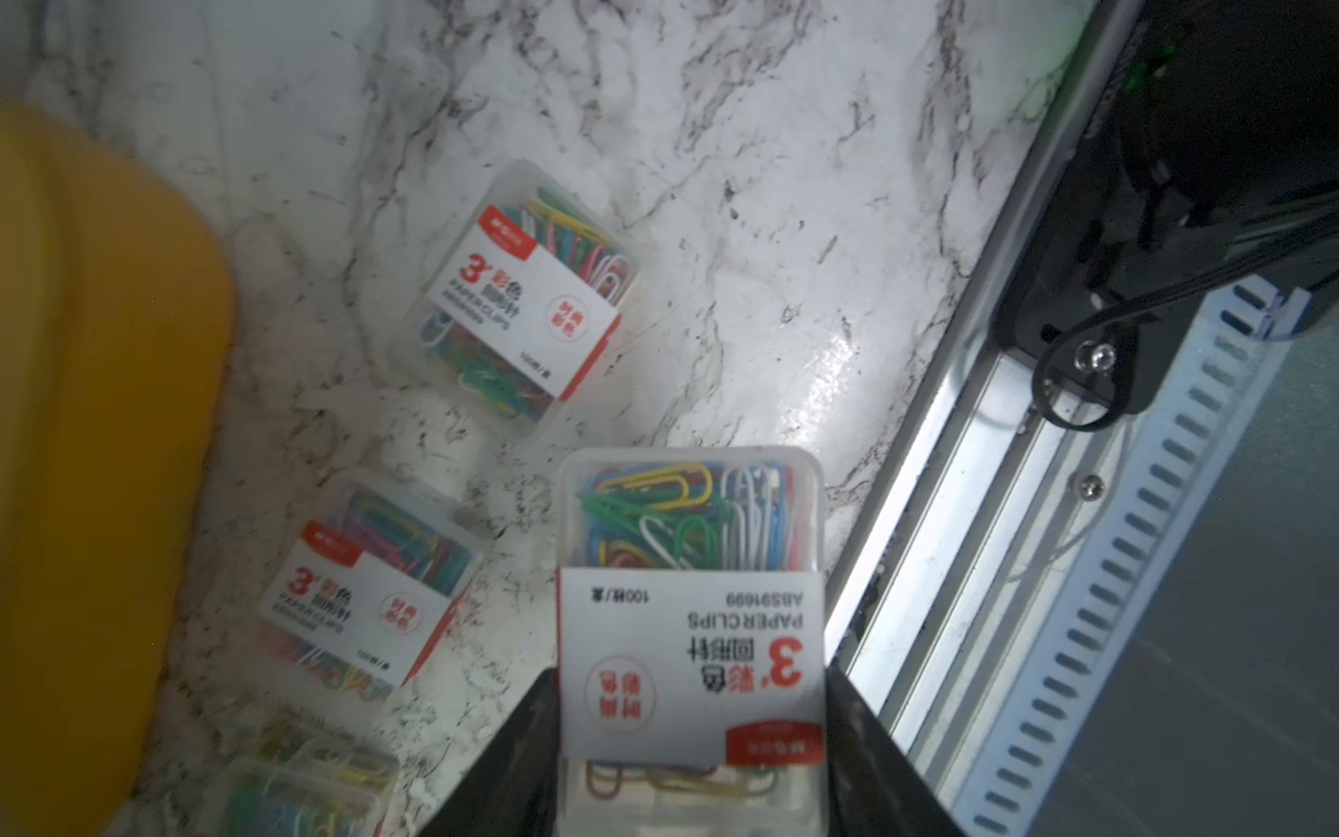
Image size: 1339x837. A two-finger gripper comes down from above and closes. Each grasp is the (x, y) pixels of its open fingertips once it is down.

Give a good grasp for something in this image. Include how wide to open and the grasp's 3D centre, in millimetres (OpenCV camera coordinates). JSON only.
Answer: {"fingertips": [[439, 238], [623, 383]], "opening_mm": 73, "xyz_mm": [-50, -36, 157]}

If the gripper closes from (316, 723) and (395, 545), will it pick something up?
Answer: No

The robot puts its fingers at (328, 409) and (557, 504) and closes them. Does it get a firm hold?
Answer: No

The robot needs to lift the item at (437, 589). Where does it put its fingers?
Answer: [[287, 526], [485, 627]]

